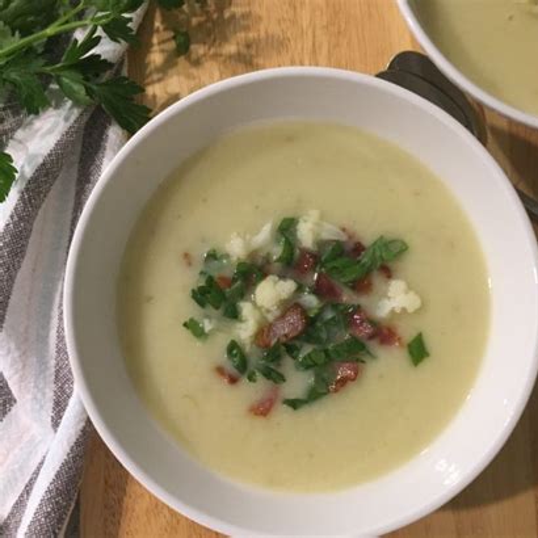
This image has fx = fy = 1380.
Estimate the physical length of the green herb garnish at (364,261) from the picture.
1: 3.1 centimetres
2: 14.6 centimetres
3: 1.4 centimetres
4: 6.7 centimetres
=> 1
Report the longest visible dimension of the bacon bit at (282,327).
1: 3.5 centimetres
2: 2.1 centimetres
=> 2
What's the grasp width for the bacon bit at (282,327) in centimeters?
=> 0.9 centimetres
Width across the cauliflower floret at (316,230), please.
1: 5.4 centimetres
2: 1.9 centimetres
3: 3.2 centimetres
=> 2
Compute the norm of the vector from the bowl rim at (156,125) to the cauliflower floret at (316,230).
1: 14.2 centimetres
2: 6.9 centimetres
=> 2
